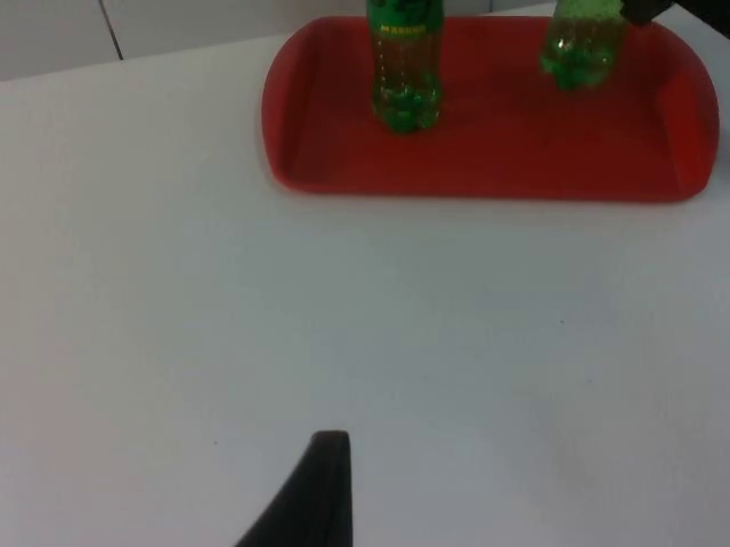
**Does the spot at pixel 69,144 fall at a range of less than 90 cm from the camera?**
yep

